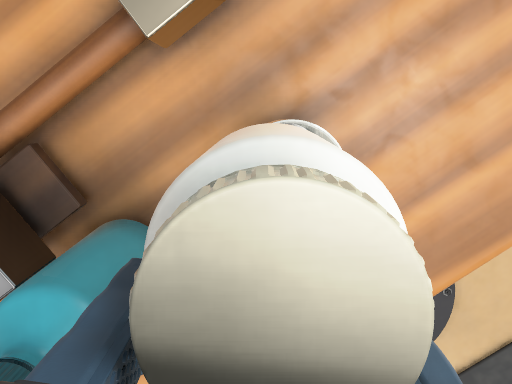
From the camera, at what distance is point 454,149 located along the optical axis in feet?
1.074

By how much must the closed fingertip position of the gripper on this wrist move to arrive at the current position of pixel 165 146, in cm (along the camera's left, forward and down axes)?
(7.5, 12.5, -7.1)

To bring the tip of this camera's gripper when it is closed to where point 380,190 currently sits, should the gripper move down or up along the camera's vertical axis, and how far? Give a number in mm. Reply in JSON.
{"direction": "up", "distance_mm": 35}

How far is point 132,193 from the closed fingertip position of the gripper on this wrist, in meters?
0.173

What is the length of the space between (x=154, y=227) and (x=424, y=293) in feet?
0.235

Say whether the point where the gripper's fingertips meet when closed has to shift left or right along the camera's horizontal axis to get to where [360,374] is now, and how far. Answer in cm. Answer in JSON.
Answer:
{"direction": "right", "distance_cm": 2.0}

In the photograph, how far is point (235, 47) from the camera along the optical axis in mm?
314

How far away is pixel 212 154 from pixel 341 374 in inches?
2.52

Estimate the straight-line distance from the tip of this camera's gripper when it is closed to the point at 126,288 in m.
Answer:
0.085

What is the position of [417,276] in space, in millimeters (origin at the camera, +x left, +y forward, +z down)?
(-34, 89, 18)

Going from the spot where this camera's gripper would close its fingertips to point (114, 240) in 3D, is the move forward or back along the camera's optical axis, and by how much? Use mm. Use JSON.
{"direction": "forward", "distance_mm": 85}

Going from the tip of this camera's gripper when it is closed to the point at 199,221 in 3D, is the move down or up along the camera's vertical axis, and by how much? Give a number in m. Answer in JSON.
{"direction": "up", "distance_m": 0.029}

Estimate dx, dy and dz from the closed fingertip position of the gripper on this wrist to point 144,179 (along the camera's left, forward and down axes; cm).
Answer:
(9.3, 13.1, -4.5)

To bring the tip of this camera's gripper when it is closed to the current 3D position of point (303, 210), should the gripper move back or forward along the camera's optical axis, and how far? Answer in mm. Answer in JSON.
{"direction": "back", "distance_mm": 119}

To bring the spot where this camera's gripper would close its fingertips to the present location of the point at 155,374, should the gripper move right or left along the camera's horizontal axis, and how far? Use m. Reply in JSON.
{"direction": "left", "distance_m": 0.026}

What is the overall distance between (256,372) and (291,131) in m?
0.073

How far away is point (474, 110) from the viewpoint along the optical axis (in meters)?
0.321

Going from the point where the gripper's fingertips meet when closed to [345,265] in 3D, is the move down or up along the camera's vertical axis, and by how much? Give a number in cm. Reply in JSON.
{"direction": "up", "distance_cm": 1.9}

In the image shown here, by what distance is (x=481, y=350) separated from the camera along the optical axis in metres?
1.321

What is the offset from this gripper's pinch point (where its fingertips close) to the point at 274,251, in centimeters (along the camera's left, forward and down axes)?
(-0.1, -11.7, -2.2)
